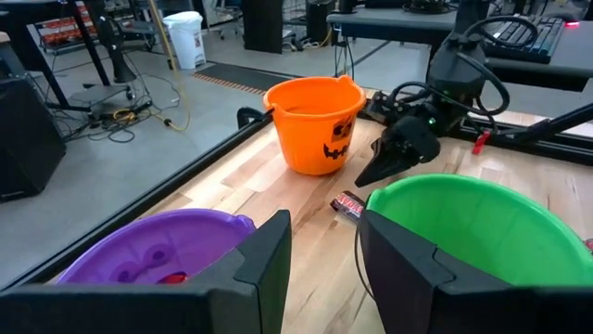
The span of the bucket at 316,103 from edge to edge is 0.144 m.
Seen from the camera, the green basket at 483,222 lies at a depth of 0.315 m.
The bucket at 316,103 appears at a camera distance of 0.572 m.
